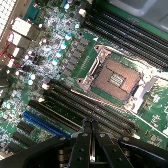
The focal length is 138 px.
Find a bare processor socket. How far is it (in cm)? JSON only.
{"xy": [115, 78], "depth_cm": 20.3}
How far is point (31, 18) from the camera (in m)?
0.20
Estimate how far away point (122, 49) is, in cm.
20.0
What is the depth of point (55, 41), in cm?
20.9
